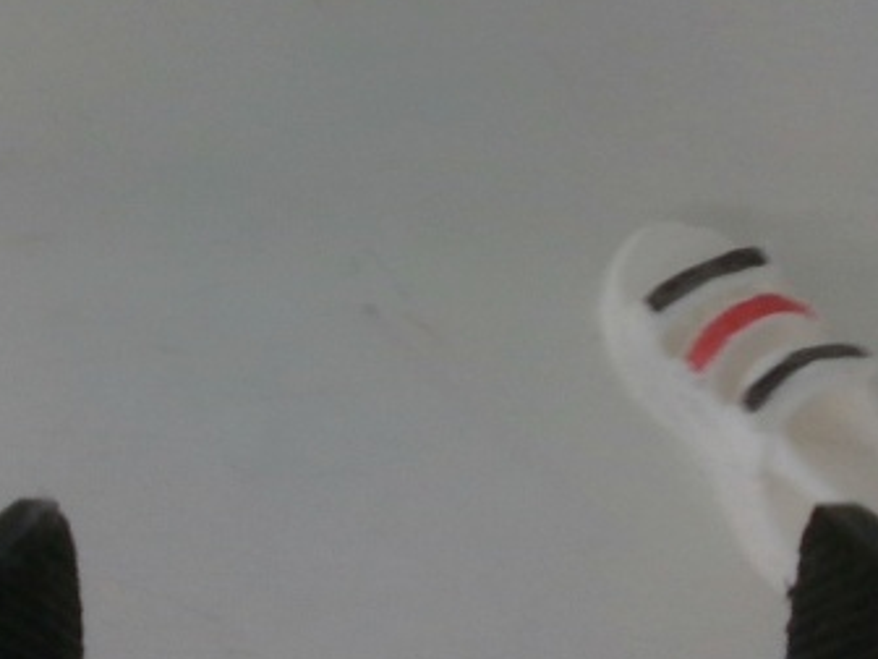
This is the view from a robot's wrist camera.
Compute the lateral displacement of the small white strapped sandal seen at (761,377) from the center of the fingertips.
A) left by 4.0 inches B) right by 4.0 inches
B) right by 4.0 inches
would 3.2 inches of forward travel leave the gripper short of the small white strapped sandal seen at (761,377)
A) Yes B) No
A) Yes
